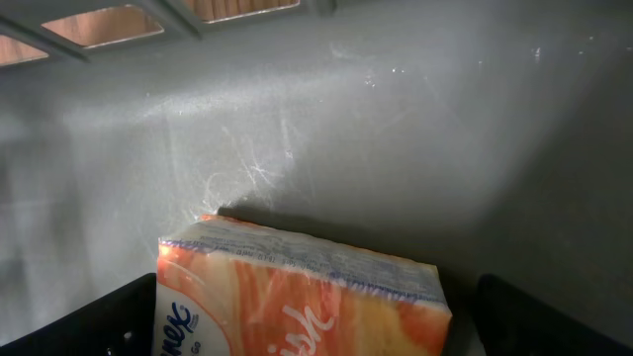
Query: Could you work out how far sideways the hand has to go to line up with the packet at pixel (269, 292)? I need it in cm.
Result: 1.0 cm to the left.
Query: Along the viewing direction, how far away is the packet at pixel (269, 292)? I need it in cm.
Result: About 7.4 cm.
